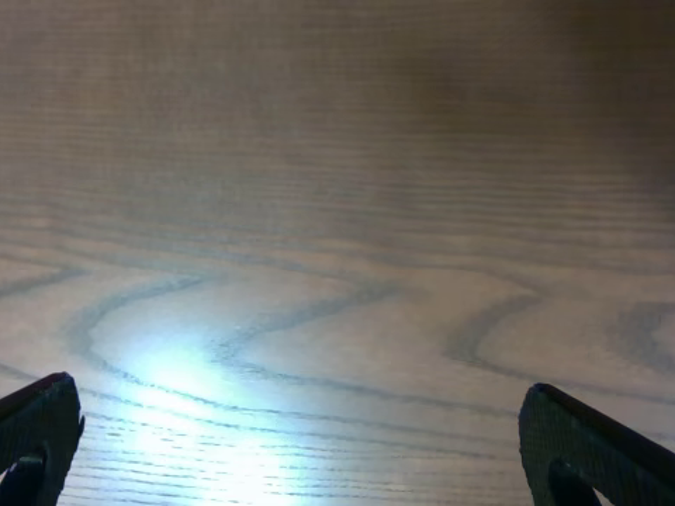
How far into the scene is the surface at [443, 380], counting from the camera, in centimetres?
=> Around 27.4 cm.
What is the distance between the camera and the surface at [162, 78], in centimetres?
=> 27.0 cm or so.
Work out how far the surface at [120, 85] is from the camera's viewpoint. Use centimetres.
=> Around 27.0 cm.
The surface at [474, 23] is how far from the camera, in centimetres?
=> Estimated at 27.0 cm.
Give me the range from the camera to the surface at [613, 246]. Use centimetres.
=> About 27.3 cm.
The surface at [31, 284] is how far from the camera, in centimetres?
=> Estimated at 27.3 cm.
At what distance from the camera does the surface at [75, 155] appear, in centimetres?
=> Its depth is about 27.1 cm.
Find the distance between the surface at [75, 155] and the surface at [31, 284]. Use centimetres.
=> The distance is about 8.7 cm.
